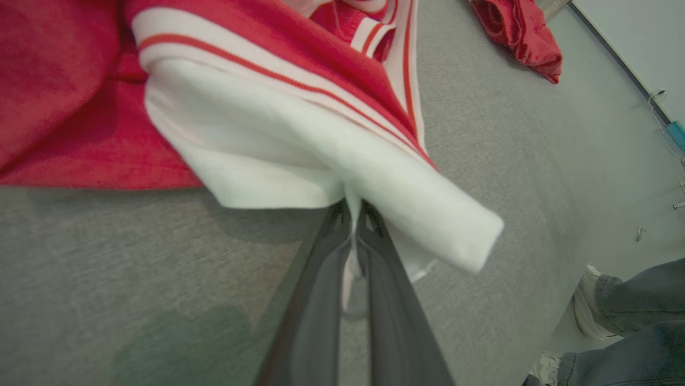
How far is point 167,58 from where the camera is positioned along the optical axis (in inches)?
3.27

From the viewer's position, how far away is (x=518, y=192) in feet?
0.690

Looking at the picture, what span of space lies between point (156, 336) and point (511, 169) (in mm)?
250

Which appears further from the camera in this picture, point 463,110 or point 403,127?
point 463,110

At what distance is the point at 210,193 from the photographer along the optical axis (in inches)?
4.09

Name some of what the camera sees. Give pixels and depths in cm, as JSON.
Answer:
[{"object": "white cloth", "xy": [299, 161], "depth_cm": 9.8}]

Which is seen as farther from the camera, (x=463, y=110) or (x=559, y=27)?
(x=559, y=27)

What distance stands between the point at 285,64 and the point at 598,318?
3.257 feet

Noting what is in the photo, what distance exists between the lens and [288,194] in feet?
0.321

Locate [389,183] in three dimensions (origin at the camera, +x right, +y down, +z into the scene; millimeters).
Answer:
(15, 0, 88)

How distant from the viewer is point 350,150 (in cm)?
8.9

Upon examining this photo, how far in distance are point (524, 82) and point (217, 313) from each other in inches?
14.94

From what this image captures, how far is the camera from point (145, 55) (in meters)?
0.083

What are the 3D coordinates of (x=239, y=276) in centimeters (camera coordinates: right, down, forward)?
(-4.0, 3.6, 9.8)

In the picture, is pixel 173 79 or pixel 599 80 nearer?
pixel 173 79

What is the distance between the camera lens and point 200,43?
0.274 ft

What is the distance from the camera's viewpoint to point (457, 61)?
0.244 m

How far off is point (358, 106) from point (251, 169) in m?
0.048
